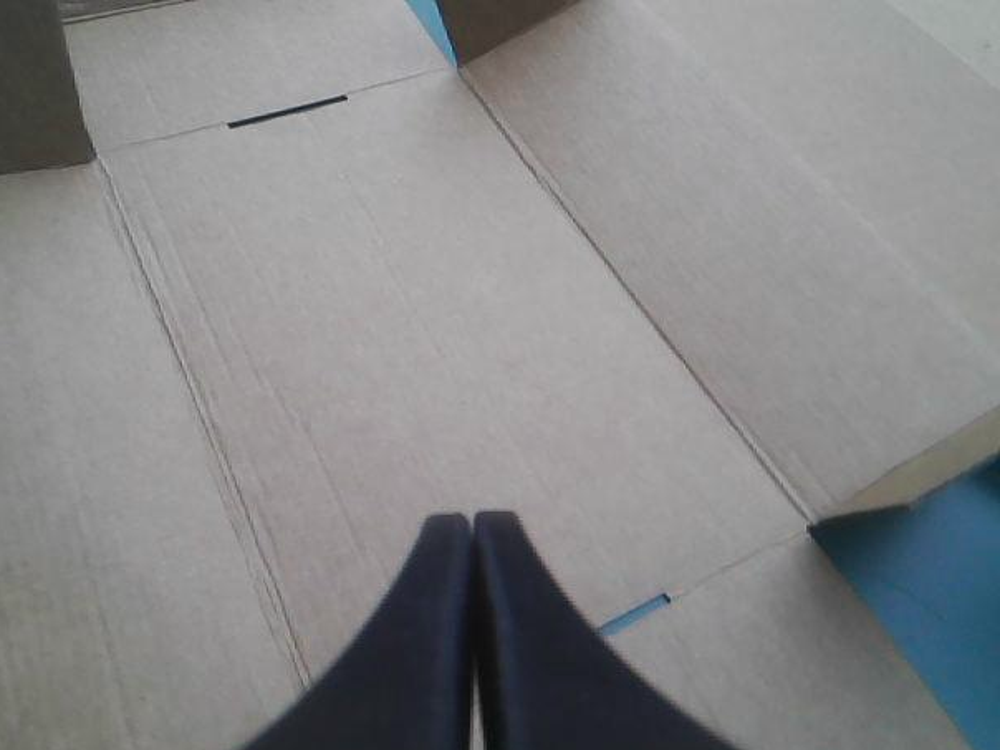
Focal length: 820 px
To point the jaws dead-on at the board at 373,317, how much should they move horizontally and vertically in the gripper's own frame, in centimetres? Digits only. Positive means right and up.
(-3.5, -2.8)
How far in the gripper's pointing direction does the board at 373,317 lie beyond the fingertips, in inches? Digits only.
8.1
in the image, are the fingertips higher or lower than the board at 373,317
lower
